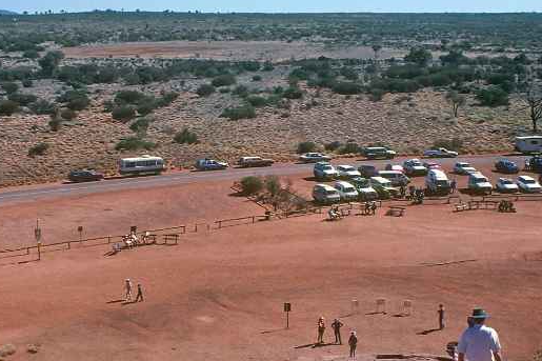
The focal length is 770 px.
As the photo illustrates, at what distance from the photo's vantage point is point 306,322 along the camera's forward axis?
30.8 m

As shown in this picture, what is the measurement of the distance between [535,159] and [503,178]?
509cm

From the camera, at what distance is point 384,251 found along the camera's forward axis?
41.4 m

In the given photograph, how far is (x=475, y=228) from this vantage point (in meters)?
46.5

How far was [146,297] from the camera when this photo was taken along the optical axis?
33570 mm

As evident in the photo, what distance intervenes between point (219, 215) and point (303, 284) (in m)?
17.3

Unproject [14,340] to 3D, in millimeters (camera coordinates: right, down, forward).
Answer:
(-9501, 5925, 27986)

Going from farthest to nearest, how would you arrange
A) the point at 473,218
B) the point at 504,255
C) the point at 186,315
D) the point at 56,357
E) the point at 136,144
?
the point at 136,144 → the point at 473,218 → the point at 504,255 → the point at 186,315 → the point at 56,357

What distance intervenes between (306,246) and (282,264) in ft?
13.4

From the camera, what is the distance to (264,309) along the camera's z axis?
32.4 metres

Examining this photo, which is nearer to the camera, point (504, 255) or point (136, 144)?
point (504, 255)

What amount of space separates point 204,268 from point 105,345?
1086cm

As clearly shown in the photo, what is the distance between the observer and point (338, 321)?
28.5 meters

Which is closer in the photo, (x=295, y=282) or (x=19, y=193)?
(x=295, y=282)

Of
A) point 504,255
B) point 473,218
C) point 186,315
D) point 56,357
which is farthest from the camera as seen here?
point 473,218

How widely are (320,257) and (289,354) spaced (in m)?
13.7

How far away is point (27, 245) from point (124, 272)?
32.6 feet

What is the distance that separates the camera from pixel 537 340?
28.6 meters

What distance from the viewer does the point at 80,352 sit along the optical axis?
88.8ft

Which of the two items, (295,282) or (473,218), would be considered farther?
(473,218)

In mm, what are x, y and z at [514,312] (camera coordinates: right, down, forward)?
(10118, 5490, 31738)

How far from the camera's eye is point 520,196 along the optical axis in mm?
56025

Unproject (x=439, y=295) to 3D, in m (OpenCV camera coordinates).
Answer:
(7.51, 5.13, 34.03)
